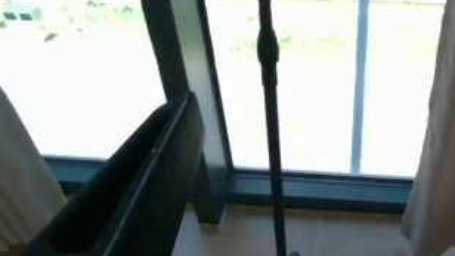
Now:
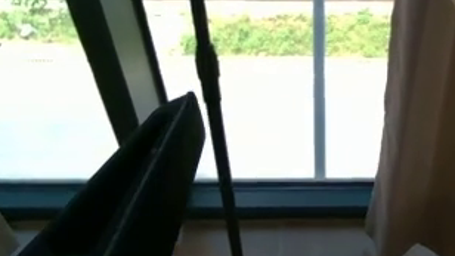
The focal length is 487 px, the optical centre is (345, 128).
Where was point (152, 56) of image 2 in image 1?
[210, 50]
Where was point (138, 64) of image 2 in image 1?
[197, 56]
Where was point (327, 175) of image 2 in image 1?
[364, 172]
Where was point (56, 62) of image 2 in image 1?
[115, 50]
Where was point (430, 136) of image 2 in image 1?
out of view
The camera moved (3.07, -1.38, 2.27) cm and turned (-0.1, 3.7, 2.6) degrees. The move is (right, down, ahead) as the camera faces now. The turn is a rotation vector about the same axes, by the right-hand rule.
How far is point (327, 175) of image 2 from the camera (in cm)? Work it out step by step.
Same point in image 1: (364, 172)
Lens distortion: small
With the camera's turn undone = (364, 172) rotated by (0.1, -3.7, -2.6) degrees = (335, 171)
Disparity in x = 335 - 327 = 8 px, too small to triangulate
Depth by eye ~ 157.2 cm
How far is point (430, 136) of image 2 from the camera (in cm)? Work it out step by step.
Same point in image 1: out of view, so can't triangulate
Depth by eye ~ 112.8 cm
